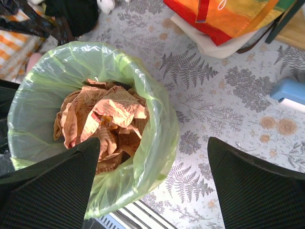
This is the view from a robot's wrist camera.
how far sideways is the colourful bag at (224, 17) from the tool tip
right by 16.5cm
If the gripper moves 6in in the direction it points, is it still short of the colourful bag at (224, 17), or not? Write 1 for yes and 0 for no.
1
